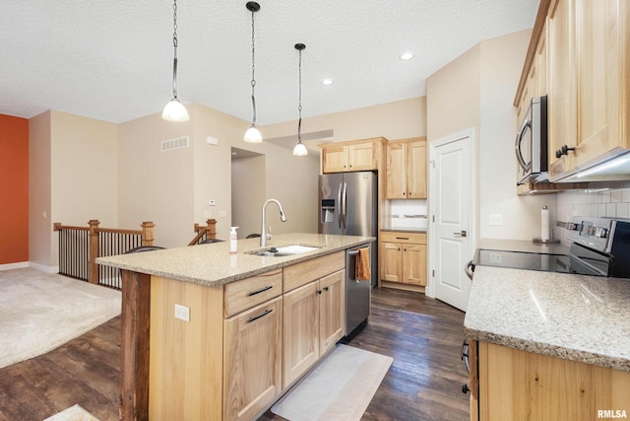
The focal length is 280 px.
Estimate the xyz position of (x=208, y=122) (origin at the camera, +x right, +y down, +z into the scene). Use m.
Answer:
(-1.92, -1.57, 5.03)

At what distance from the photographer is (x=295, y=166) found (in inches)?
280

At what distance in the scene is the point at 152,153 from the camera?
5.38m

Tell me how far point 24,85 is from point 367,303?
224 inches

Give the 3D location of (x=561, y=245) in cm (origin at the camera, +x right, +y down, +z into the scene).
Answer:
(212, 30, 241)

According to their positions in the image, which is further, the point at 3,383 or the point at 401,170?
the point at 401,170

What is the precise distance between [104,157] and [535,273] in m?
7.18

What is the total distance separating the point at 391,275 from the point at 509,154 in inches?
90.1

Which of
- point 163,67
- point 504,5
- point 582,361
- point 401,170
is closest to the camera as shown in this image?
point 582,361

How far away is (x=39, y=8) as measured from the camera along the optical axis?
2570 millimetres

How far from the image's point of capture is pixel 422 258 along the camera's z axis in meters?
4.08

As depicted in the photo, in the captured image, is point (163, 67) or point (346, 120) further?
point (346, 120)

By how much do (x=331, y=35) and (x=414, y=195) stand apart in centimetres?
252

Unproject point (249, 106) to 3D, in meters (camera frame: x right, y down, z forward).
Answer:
(-1.17, -1.85, 5.03)

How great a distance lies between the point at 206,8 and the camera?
255 cm

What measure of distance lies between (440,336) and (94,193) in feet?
21.7

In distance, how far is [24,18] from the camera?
2.70 meters

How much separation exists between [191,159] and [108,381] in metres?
3.54

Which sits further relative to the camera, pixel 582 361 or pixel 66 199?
pixel 66 199

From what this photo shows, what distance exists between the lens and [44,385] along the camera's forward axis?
1.99 m

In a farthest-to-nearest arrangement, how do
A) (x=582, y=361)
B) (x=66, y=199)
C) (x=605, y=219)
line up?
1. (x=66, y=199)
2. (x=605, y=219)
3. (x=582, y=361)

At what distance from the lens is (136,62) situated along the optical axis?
350 cm

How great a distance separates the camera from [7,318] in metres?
3.15
